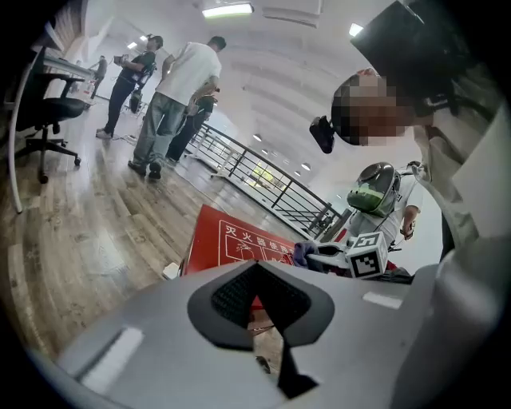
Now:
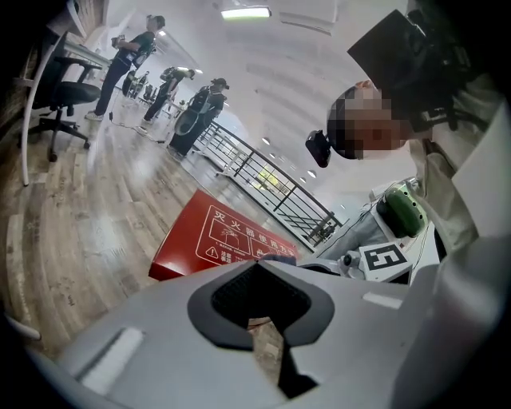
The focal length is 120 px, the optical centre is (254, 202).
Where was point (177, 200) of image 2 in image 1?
[175, 208]
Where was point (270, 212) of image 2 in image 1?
[268, 209]
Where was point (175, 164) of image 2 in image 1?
[169, 171]
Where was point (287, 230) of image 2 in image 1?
[286, 225]
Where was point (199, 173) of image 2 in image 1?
[193, 177]
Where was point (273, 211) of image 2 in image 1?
[271, 207]
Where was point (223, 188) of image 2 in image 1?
[219, 189]
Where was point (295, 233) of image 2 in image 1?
[294, 227]
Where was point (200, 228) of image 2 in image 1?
[217, 248]
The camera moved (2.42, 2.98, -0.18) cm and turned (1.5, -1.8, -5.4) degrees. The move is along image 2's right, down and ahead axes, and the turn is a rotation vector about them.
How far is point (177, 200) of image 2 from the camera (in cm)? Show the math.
In image 1: (175, 208)
Lens distortion: too large to triangulate
Depth ≈ 101.8 cm
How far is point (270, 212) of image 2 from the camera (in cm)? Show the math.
In image 1: (268, 209)
Lens distortion: small
With the camera's turn undone = (268, 209) rotated by (-1.5, 1.8, 5.4) degrees = (271, 214)
Parallax in y = 214 - 212 = 2 px, too small to triangulate
Depth ≈ 305.2 cm
